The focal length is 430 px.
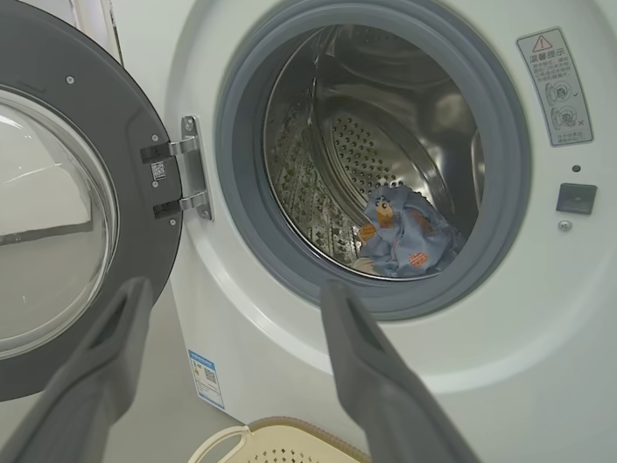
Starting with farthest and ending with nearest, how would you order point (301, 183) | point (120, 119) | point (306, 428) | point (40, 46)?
1. point (301, 183)
2. point (306, 428)
3. point (120, 119)
4. point (40, 46)

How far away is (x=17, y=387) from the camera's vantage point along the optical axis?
1.541 ft

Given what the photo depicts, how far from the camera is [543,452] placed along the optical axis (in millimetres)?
420

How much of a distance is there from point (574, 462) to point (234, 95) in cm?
48.2

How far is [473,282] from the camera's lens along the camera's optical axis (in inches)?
16.35

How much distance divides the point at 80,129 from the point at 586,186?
0.464 meters

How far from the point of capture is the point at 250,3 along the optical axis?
439mm

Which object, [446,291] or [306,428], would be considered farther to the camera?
[306,428]

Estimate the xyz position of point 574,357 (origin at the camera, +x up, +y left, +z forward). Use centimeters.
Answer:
(-10.1, -20.8, 37.5)

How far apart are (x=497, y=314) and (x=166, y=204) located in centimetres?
38.5

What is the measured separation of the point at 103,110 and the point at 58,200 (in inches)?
4.48

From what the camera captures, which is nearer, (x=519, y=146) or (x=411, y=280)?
(x=519, y=146)

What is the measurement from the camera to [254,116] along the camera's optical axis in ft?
1.734

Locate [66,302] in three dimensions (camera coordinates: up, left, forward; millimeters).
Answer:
(-86, 295, 480)

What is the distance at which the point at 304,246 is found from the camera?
1.954ft

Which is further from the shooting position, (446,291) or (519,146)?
(446,291)

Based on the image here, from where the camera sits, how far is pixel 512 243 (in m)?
0.392

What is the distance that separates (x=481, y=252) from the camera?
402 mm

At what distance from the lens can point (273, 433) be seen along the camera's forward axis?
0.568m

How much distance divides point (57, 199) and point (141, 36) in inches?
8.96

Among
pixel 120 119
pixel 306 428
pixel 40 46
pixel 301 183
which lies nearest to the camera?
pixel 40 46

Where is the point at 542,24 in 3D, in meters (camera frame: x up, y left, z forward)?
(0.138, -0.154, 0.327)

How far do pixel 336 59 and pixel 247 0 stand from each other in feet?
1.233
